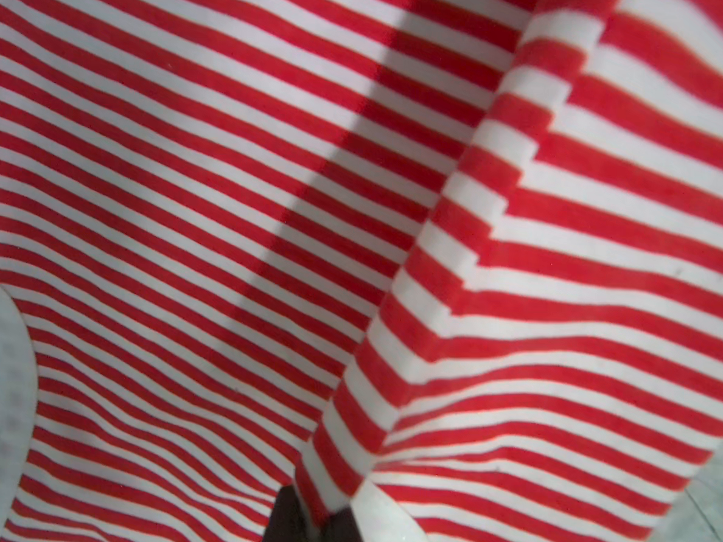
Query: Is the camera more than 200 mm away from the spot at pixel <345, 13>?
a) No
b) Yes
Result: a
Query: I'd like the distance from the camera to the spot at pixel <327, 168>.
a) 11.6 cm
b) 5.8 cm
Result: a
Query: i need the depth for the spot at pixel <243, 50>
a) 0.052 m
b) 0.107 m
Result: b
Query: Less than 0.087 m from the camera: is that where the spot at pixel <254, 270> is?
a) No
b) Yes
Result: a
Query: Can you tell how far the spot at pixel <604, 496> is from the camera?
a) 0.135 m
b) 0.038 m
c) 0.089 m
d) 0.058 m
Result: a
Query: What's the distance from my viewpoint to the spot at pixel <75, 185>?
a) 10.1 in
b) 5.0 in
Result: b
